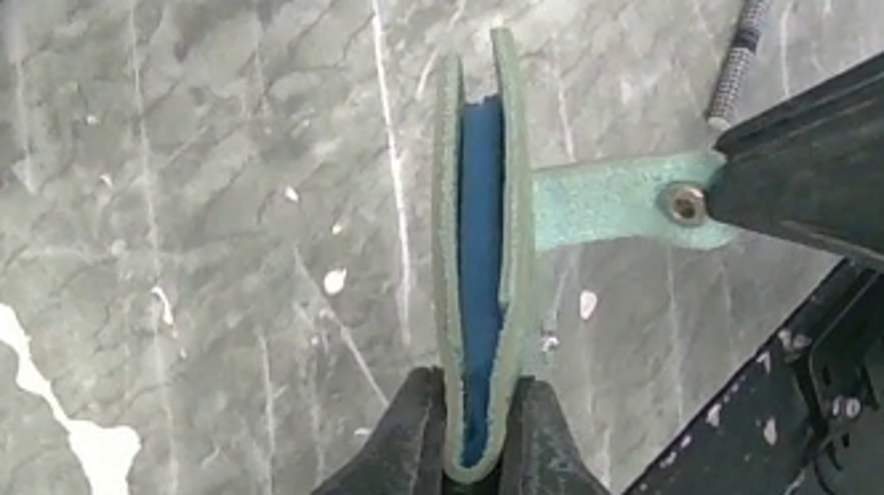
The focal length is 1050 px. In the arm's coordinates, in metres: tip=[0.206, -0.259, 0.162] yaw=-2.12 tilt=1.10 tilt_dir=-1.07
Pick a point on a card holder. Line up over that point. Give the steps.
Card holder: at (480, 240)
Going straight down, the gripper lands at: (111, 355)
Gap right in the image ≈ -0.014 m, ignoring height (the point only appears right of the landing spot because of the viewpoint)
Gap up in the image ≈ 0.022 m
Image right, in the arm's axes = (cos(yaw), sin(yaw)) = (cos(-2.12), sin(-2.12)) = (-0.522, -0.853)
Image up, in the arm's axes = (-sin(yaw), cos(yaw)) = (0.853, -0.522)
Move = gap right · image right + gap up · image up = -0.014 · (-0.522, -0.853) + 0.022 · (0.853, -0.522) = (0.026, 0.000) m
New position = tip + move = (0.206, -0.259) + (0.026, 0.000) = (0.232, -0.259) m
Distance to move = √(0.026² + 0.000²) = 0.026 m
Lined up before the move (within 0.02 m)? 0.026 ≥ 0.02, so no
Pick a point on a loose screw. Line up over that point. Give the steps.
Loose screw: at (752, 27)
Going straight down, the gripper lands at: (111, 355)
Gap right in the image ≈ 0.259 m
Gap up in the image ≈ 0.126 m
Image right, in the arm's axes = (cos(yaw), sin(yaw)) = (cos(-2.12), sin(-2.12)) = (-0.522, -0.853)
Image up, in the arm's axes = (-sin(yaw), cos(yaw)) = (0.853, -0.522)
Move = gap right · image right + gap up · image up = 0.259 · (-0.522, -0.853) + 0.126 · (0.853, -0.522) = (-0.028, -0.287) m
New position = tip + move = (0.206, -0.259) + (-0.028, -0.287) = (0.178, -0.546) m
Distance to move = √((-0.028)² + (-0.287)²) = 0.288 m
Lined up before the move (within 0.02 m)? 0.288 ≥ 0.02, so no
